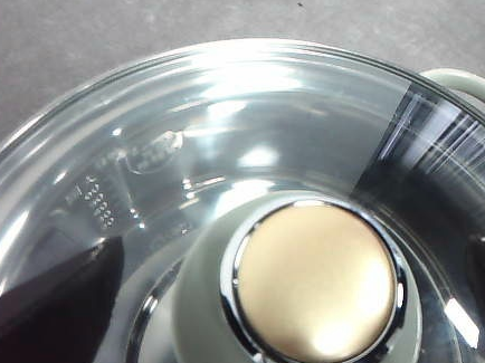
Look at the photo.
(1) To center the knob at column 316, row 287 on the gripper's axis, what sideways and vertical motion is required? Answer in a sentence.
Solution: The horizontal and vertical correction to target the knob at column 316, row 287 is 5 mm right and 5 mm down.
